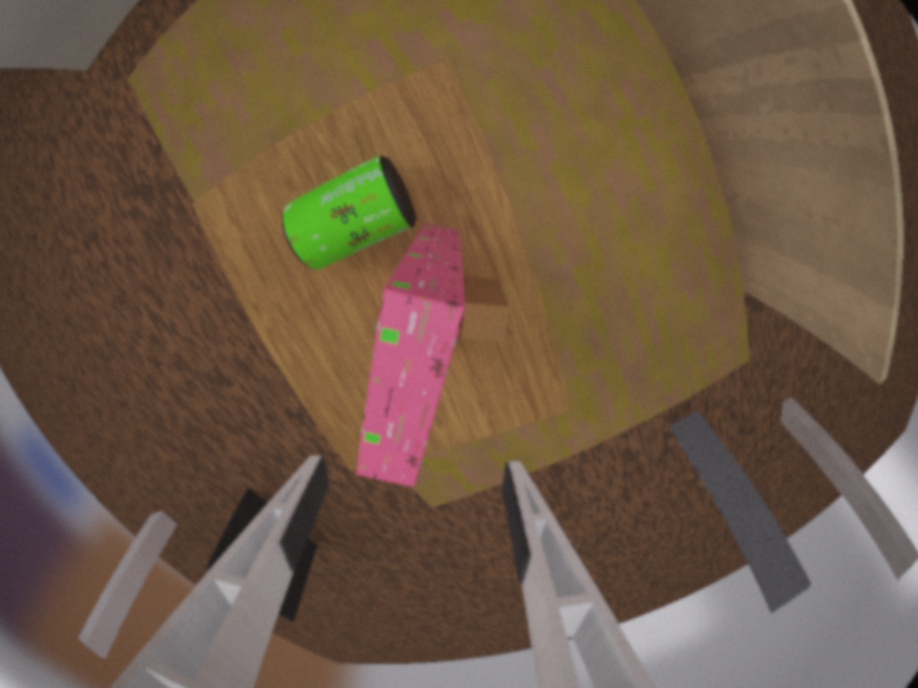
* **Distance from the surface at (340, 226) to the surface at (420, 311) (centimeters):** 17.5
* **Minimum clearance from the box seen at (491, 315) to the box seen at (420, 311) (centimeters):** 1.5
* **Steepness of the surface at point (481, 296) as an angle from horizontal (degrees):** 89
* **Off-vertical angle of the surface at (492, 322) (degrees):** 90
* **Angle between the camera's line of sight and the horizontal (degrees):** 64
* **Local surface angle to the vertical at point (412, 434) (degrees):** 90
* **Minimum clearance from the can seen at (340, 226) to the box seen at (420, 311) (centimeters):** 0.7
